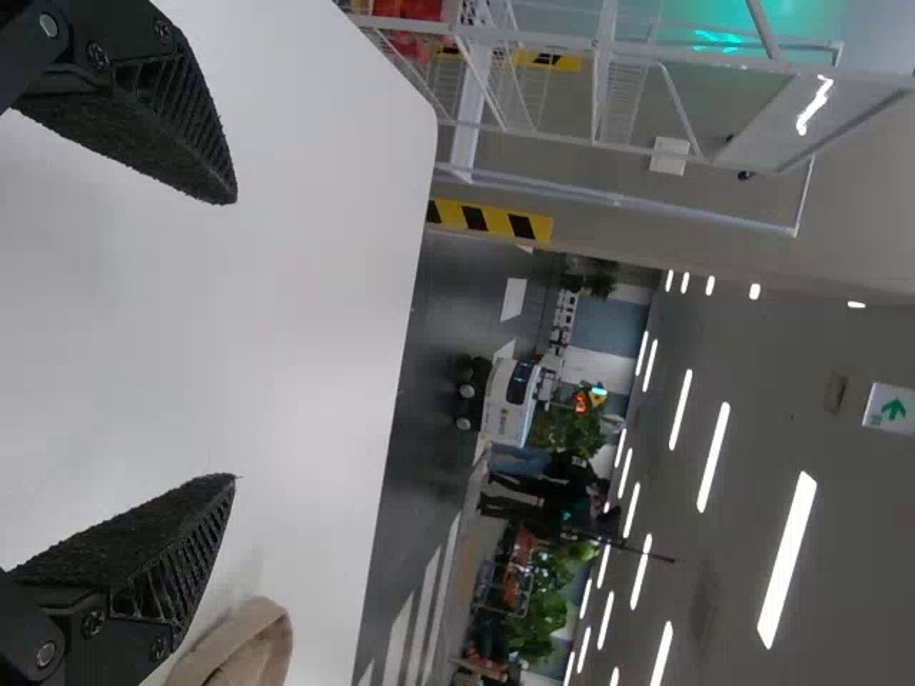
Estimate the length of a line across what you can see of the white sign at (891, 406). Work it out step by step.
Actual span ≈ 21.8 cm
Edges: (887, 430), (896, 387)
Span in pixels = √((896 − 887)² + (430 − 387)²) = 44 px
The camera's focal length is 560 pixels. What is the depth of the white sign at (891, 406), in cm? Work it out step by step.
Distance from the camera = focal length × actual span ÷ span in pixels = 560 × 21.8 ÷ 44 = 277.5 cm
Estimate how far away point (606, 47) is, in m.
1.01
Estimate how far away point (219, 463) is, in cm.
33.3
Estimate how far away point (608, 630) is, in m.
8.09
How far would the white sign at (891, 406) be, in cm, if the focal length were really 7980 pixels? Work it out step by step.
Distance from the camera = focal length × actual span ÷ span in pixels = 7980 × 21.8 ÷ 44 = 3953.7 cm
